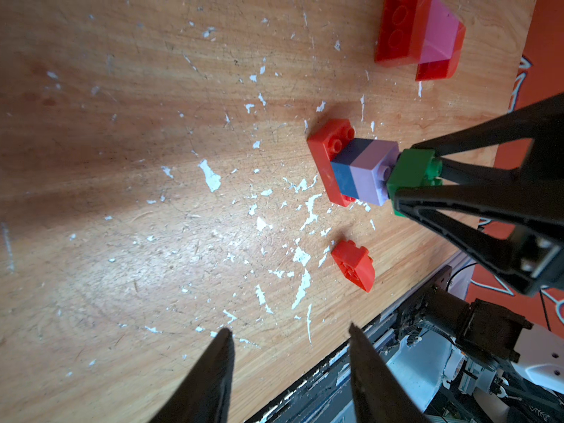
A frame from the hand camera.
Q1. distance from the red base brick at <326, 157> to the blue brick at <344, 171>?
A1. The distance is about 17 mm.

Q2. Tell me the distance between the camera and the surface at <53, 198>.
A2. 110 mm or so.

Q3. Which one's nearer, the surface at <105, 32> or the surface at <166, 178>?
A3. Looks like the surface at <105, 32>.

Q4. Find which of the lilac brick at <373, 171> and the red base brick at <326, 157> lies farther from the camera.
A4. That would be the red base brick.

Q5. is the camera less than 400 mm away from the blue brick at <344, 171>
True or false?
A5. true

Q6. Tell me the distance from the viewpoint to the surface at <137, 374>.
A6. 157 mm, roughly.

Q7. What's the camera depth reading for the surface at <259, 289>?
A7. It's roughly 200 mm from the lens.

